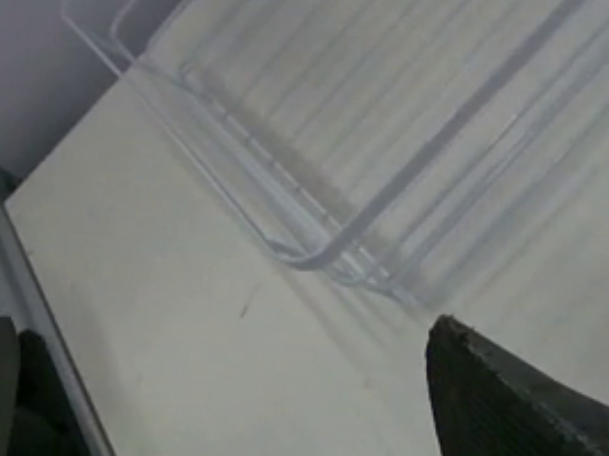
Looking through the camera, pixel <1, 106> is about 70 cm away.
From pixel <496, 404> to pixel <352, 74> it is 46 cm.
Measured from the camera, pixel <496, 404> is 12 cm away.
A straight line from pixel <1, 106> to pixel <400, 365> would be 42 cm long.
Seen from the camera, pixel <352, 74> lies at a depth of 56 cm.
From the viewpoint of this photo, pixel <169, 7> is 71 cm away.
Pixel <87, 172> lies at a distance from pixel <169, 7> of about 15 cm.
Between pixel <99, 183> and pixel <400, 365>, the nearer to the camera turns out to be pixel <400, 365>.
